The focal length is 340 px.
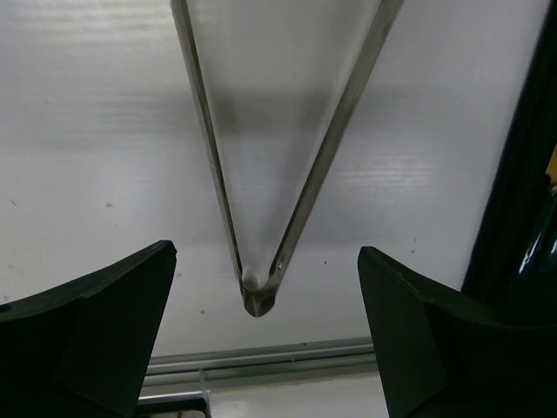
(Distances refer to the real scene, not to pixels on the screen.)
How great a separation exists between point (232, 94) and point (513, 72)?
156 millimetres

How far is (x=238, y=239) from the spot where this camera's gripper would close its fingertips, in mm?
77

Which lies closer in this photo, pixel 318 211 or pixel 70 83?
pixel 70 83

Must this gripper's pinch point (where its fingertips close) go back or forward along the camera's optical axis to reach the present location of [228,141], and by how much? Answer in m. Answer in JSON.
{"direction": "forward", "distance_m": 0.042}

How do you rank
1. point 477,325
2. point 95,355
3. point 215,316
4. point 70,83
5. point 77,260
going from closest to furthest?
point 477,325
point 95,355
point 70,83
point 77,260
point 215,316

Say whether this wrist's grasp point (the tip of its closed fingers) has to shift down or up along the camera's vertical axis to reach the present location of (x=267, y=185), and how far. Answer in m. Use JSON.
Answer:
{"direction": "up", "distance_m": 0.033}

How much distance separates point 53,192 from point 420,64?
21.7 cm

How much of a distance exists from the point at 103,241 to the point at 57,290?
13.3 centimetres

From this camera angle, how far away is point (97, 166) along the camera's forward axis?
19.1 cm

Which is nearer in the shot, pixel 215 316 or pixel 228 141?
pixel 228 141

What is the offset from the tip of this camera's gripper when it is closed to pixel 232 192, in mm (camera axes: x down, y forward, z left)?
(-28, 58, 22)

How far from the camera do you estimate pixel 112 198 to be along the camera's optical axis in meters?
0.201

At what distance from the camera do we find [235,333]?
269mm

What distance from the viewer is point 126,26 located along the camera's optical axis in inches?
6.27

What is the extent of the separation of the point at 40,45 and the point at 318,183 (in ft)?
0.518

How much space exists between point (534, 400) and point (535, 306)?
28.6 cm

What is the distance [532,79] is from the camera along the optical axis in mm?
190

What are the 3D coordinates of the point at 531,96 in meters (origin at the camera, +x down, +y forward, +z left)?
(-0.066, 0.194, -0.145)

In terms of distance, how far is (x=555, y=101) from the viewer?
0.194m

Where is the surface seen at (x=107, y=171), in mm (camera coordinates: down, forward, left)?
(-23, 192, 97)

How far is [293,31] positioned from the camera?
16.8 centimetres

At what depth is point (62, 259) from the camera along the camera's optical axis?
0.218 metres

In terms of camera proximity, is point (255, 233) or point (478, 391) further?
point (255, 233)

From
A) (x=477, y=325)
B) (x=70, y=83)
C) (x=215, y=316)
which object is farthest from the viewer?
(x=215, y=316)

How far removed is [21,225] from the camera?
203mm

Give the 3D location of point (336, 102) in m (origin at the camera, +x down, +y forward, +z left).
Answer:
(-0.060, 0.187, -0.032)

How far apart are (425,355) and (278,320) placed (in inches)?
7.73
